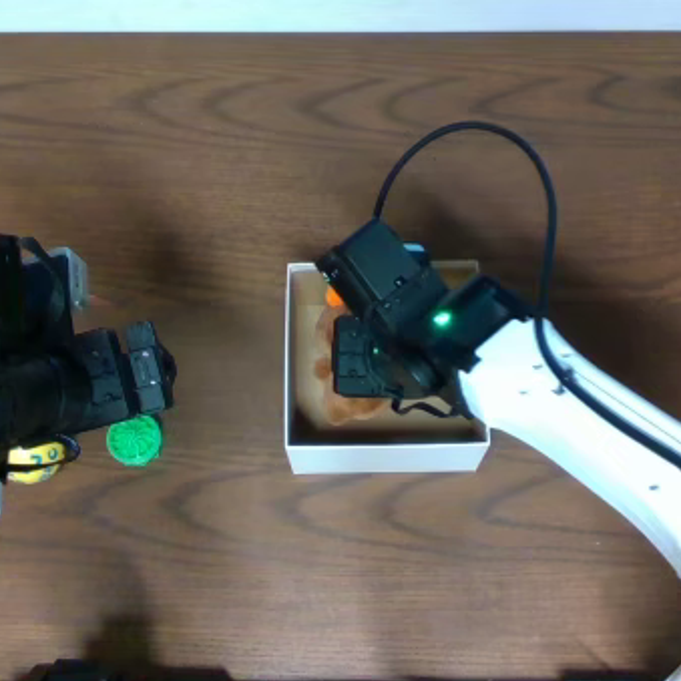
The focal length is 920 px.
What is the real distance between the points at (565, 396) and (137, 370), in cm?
29.7
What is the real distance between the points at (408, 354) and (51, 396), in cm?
22.8
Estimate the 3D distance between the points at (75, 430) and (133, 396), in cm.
4.6
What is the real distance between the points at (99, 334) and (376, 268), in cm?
19.4
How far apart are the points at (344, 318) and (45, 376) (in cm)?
25.3
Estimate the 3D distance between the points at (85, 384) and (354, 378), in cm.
21.8
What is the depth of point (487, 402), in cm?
55.3
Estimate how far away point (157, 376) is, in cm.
64.0
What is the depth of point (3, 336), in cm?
55.0
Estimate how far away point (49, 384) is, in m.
0.581
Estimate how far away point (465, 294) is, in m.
0.584
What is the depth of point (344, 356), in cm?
73.9
